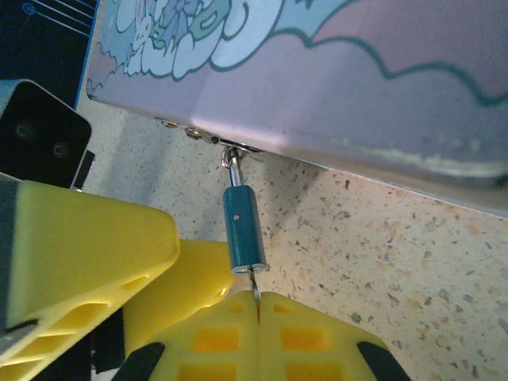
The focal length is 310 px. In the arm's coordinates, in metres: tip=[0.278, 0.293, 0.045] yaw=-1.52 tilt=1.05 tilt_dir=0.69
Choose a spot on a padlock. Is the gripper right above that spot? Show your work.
Padlock: pixel (242, 226)
Going straight down, the gripper lands at: (328, 304)
Error right in the picture ≈ 0.002 m
Error up in the picture ≈ 0.023 m
Picture right, in the arm's axes = (cos(yaw), sin(yaw)) = (cos(-1.52), sin(-1.52)) = (0.051, -0.999)
Picture up, in the arm's axes = (-sin(yaw), cos(yaw)) = (0.999, 0.051)
Move = error right * picture right + error up * picture up = 0.002 * (0.051, -0.999) + 0.023 * (0.999, 0.051) = (0.023, -0.001) m
Goal = tip + move = (0.278, 0.293) + (0.023, -0.001) = (0.301, 0.292) m
Length of the move = sqrt(0.023^2 + (-0.001)^2) = 0.023 m
Lined up (within 0.02 m)? 0.023 >= 0.02, so no
